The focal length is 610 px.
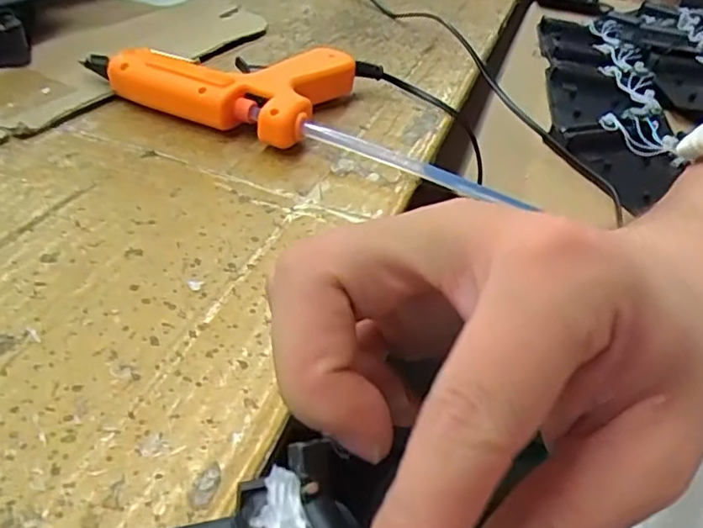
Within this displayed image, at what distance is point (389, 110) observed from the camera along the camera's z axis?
0.401m

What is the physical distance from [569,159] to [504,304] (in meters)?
0.401

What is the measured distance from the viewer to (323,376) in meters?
0.121

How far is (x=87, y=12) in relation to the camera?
17.32 inches

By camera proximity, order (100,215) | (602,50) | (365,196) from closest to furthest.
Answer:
(100,215), (365,196), (602,50)

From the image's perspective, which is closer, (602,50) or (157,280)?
(157,280)

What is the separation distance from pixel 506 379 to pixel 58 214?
217mm

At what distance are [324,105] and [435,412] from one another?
29.7cm

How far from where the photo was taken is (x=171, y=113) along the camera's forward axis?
0.341 m

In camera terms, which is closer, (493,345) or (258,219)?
(493,345)

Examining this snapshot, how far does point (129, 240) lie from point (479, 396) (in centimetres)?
18.5

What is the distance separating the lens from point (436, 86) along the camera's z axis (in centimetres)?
45.0

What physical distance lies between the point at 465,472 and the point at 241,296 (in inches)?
5.75

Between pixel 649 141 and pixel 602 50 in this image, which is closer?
pixel 649 141

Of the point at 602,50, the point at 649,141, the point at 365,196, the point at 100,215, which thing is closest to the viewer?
the point at 100,215

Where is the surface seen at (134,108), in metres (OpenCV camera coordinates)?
(-0.125, -0.090, 0.350)

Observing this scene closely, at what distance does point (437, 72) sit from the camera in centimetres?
46.9

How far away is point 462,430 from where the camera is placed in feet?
0.361

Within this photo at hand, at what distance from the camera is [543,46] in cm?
72.3

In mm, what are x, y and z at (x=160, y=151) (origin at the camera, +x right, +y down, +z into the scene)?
(-100, -59, 317)

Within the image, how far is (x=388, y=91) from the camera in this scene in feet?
1.378

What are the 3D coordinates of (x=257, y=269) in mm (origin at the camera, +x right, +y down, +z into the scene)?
(-39, 2, 251)

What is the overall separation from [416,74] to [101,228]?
28.7cm
